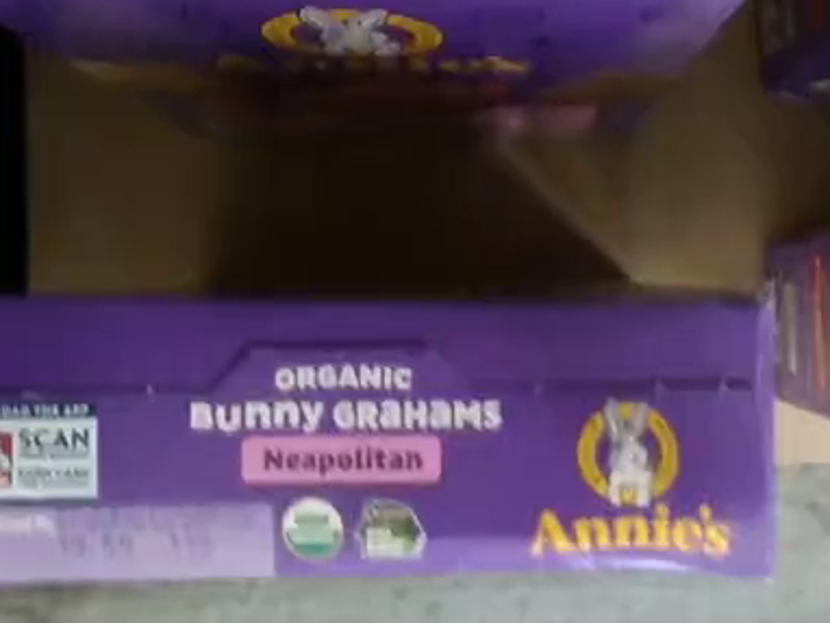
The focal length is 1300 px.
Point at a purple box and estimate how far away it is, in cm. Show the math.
Pixel: (116, 439)
Opposite edges: (347, 304), (347, 574)
Size in pixels = 574 - 304 = 270 px
Physical size ≈ 4.3 cm
Distance = focal length × physical size / size in pixels = 1300 × 4.3 / 270 = 20.7 cm
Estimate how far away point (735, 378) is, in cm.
20.7
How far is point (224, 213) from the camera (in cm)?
41.7
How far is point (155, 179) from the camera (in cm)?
41.9
